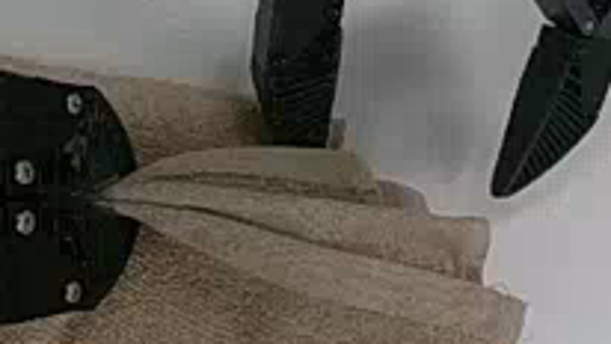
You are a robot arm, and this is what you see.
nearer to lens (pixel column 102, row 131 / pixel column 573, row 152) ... pixel column 102, row 131
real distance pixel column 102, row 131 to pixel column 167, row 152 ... 5 centimetres
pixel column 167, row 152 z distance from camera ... 25 centimetres
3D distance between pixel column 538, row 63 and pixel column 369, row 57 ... 8 centimetres
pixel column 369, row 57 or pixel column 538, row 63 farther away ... pixel column 369, row 57
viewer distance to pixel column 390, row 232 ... 25 centimetres
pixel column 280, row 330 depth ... 24 centimetres
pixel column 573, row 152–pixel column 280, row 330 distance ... 19 centimetres
